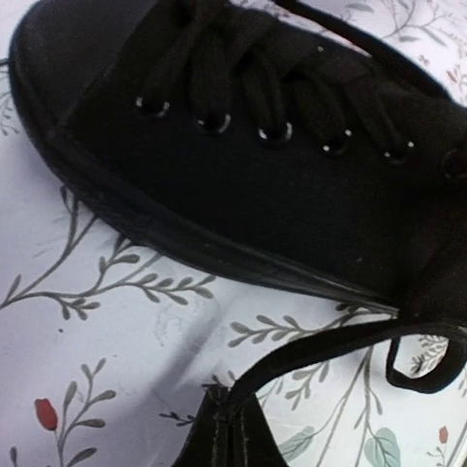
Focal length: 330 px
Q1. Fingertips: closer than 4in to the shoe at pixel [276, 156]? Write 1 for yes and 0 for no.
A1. 1

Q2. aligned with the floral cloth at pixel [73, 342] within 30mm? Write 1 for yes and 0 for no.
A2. 0

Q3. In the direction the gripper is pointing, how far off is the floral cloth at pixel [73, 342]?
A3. 0.006m

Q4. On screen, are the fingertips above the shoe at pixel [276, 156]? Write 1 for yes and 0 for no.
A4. 0

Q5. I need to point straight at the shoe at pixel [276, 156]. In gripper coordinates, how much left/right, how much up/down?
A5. right: 0.011m; up: 0.069m

